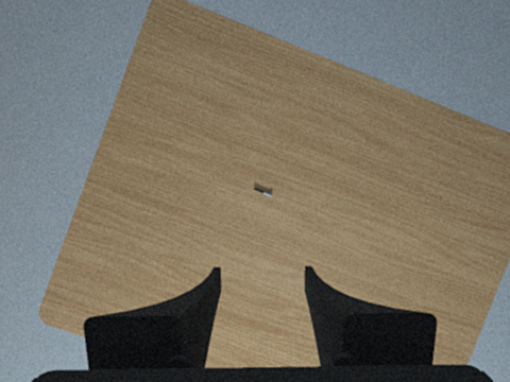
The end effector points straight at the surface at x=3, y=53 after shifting 0.255m to the left and 0.143m up.
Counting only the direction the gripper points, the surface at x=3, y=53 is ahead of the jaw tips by 0.192m.
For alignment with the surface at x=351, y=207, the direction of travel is right.
